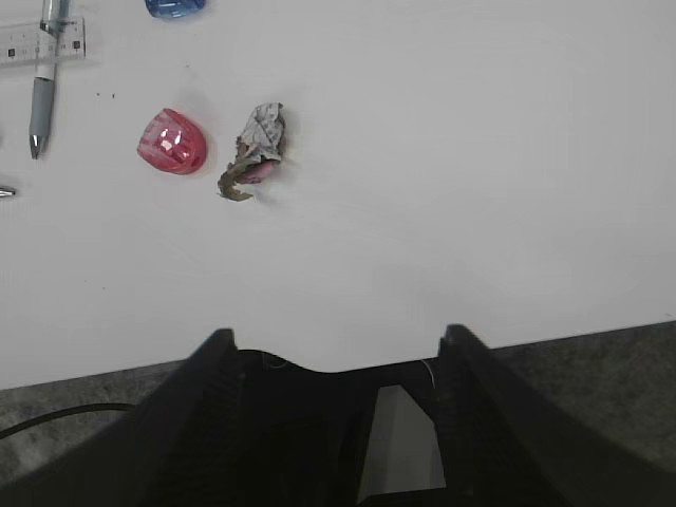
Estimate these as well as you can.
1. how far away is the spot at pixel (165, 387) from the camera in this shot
About 9.0 centimetres.
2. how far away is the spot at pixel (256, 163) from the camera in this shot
About 31.4 centimetres.
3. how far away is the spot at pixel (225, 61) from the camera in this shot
About 34.7 centimetres.
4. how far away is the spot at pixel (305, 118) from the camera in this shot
About 33.8 centimetres.
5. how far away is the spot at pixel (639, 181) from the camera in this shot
About 30.5 centimetres.
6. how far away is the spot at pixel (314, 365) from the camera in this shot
About 33.9 centimetres.
